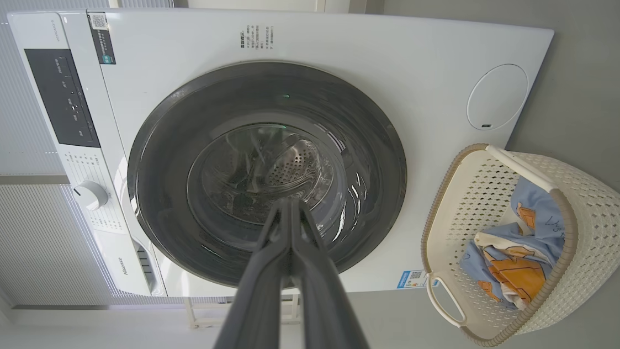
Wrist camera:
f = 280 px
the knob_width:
5cm.
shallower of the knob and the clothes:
The clothes.
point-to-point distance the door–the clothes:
56cm.
